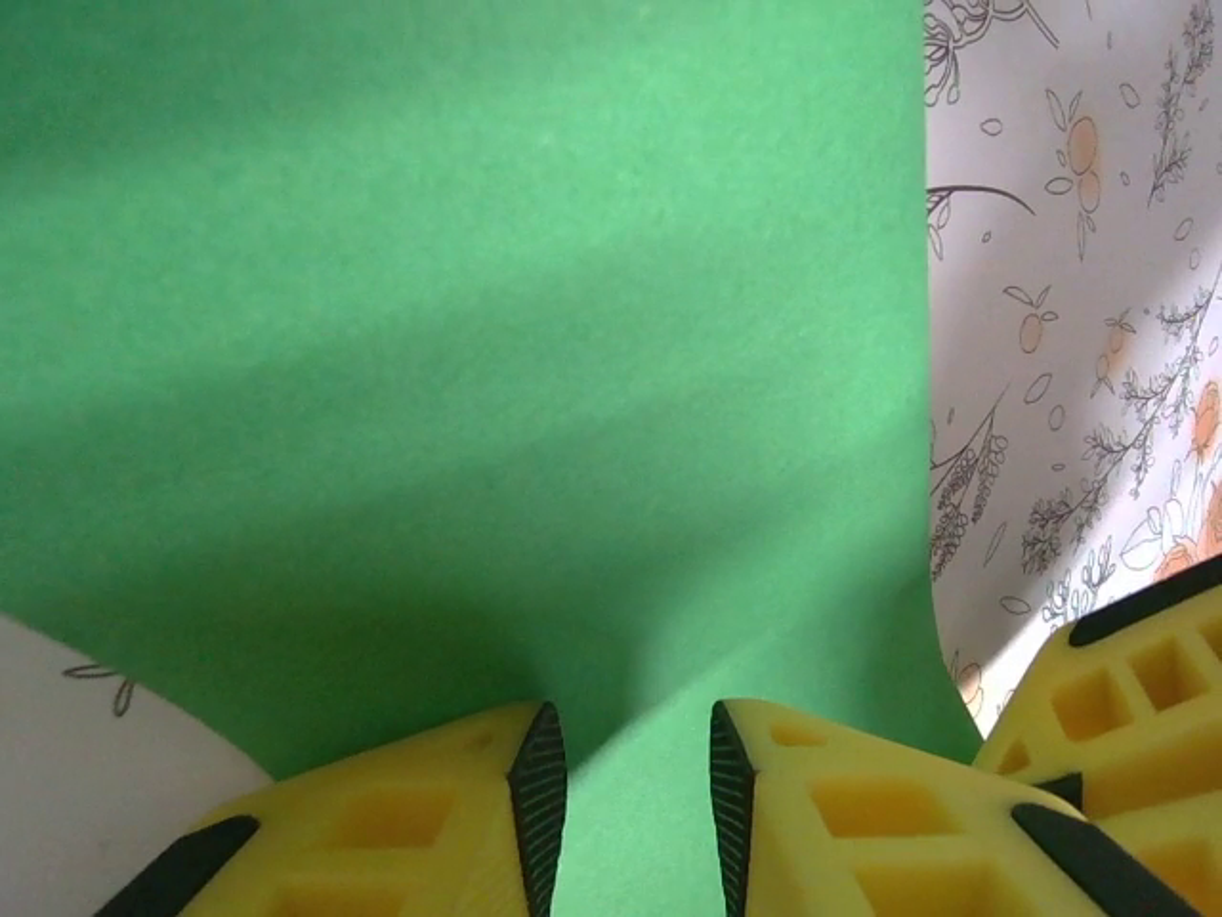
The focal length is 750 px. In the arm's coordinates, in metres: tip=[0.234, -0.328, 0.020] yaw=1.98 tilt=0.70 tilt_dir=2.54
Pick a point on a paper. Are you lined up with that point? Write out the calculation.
Paper: at (1075, 205)
Spot straight below the gripper: (607, 716)
Gap right in the picture ~ 0.121 m
Gap up in the picture ~ 0.080 m
Picture right, in the arm's axes = (cos(yaw), sin(yaw)) = (cos(1.98), sin(1.98)) = (-0.398, 0.917)
Picture up, in the arm's axes = (-sin(yaw), cos(yaw)) = (-0.917, -0.398)
Move = gap right * picture right + gap up * picture up = 0.121 * (-0.398, 0.917) + 0.080 * (-0.917, -0.398) = (-0.122, 0.079) m
New position = tip + move = (0.234, -0.328) + (-0.122, 0.079) = (0.112, -0.249) m
Length of the move = sqrt((-0.122)**2 + 0.079**2) = 0.145 m
Lined up (within 0.02 m)? 0.145 >= 0.02, so no
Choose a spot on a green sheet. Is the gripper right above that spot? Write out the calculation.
Green sheet: at (464, 354)
Spot straight below the gripper: (607, 716)
Gap right in the picture ~ -0.020 m
Gap up in the picture ~ 0.047 m
Picture right, in the arm's axes = (cos(yaw), sin(yaw)) = (cos(1.98), sin(1.98)) = (-0.398, 0.917)
Picture up, in the arm's axes = (-sin(yaw), cos(yaw)) = (-0.917, -0.398)
Move = gap right * picture right + gap up * picture up = -0.020 * (-0.398, 0.917) + 0.047 * (-0.917, -0.398) = (-0.035, -0.037) m
New position = tip + move = (0.234, -0.328) + (-0.035, -0.037) = (0.199, -0.365) m
Length of the move = sqrt((-0.035)**2 + (-0.037)**2) = 0.051 m
Lined up (within 0.02 m)? 0.051 >= 0.02, so no
